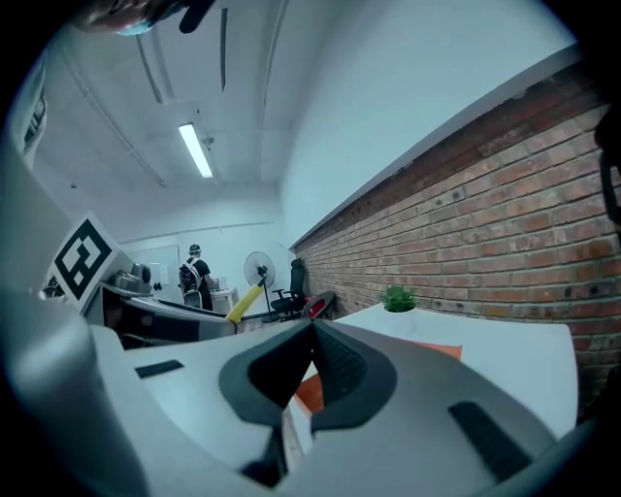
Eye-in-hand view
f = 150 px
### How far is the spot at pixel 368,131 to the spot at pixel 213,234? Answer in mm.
3422

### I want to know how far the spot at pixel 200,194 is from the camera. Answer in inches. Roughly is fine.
115

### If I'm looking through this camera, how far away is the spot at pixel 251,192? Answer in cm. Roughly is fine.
332

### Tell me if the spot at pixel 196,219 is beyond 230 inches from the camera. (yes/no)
no

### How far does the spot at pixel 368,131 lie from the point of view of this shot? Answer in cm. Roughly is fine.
68

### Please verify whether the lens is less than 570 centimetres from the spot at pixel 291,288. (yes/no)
yes

